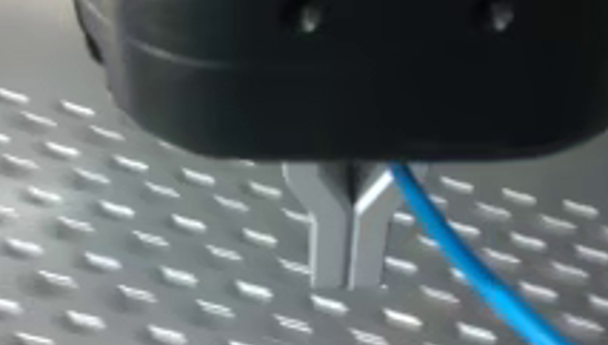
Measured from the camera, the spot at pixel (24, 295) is 8.4 in away.
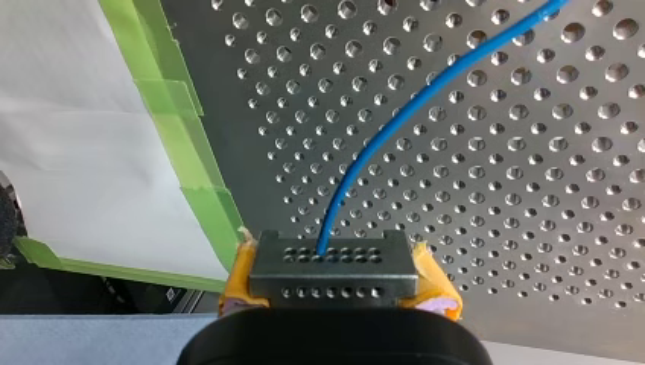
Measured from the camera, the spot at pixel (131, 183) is 15.2 in away.
